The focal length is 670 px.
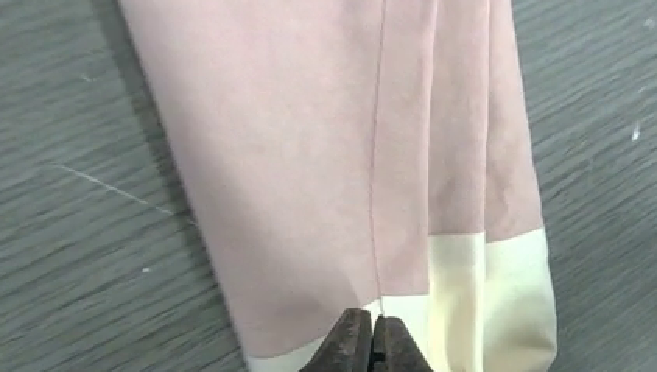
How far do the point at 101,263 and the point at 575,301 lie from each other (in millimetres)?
138

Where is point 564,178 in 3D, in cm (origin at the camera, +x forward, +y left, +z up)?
(19.5, -7.0, 0.2)

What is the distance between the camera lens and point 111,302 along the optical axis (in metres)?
0.153

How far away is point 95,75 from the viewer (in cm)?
14.8

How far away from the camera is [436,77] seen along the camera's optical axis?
172 millimetres

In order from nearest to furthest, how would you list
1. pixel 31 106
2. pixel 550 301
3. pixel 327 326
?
pixel 31 106
pixel 327 326
pixel 550 301

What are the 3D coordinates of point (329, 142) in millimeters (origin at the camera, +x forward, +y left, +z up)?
(167, -1, 10)

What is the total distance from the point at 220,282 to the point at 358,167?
0.044m

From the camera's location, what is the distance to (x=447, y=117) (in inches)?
6.84

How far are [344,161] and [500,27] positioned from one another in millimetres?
55

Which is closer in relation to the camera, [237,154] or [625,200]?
[237,154]

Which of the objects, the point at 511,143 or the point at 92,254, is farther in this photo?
the point at 511,143

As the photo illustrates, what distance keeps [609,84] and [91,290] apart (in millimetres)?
153

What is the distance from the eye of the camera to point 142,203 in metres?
0.154

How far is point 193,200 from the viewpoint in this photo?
6.15 inches

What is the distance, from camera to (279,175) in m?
0.163

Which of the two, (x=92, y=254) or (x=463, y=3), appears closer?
(x=92, y=254)

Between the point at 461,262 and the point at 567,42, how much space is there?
71mm

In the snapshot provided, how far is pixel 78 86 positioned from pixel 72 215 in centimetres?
2.7

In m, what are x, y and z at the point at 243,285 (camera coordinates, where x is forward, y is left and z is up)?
(0.162, 0.020, -0.024)

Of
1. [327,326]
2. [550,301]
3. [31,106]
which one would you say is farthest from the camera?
[550,301]

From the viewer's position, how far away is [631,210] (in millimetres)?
206

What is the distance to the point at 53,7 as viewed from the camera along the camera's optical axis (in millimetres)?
144
